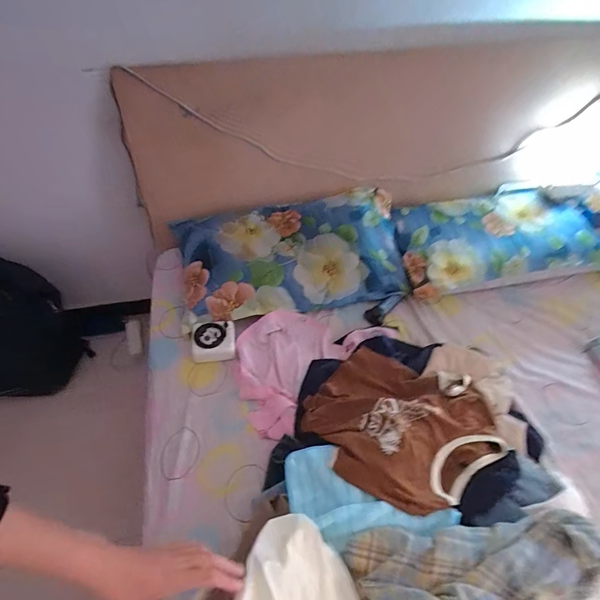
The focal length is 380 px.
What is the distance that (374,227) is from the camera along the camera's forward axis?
1.27 meters

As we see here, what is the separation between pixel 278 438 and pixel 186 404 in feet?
0.86

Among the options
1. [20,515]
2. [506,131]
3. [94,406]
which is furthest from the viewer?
[94,406]

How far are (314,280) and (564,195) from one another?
1.06 metres

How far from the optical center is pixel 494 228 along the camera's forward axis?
4.335 ft

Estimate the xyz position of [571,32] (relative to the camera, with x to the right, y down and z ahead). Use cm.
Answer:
(86.0, -84.7, 119.8)

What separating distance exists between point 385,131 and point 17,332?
62.64 inches

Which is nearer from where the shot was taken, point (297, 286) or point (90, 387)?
point (297, 286)

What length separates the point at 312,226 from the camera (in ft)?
4.00

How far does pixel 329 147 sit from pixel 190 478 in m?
1.05

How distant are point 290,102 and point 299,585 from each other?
120.7 centimetres

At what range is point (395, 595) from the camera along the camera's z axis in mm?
575

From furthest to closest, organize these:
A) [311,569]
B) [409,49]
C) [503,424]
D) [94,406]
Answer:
[94,406] > [409,49] > [503,424] > [311,569]

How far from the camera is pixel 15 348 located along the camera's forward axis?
154.2 cm

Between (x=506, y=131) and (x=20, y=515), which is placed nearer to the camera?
(x=20, y=515)

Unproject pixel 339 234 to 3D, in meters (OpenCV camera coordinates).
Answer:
(0.123, -0.208, 1.194)

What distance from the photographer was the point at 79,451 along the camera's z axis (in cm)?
156.1

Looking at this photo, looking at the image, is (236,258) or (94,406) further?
(94,406)

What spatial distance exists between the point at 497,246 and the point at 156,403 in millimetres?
1163

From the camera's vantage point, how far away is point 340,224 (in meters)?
1.22

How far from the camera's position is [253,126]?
3.999 feet

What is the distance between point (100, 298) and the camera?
163.7 cm

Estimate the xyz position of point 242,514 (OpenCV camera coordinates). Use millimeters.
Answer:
(-124, 463, 814)
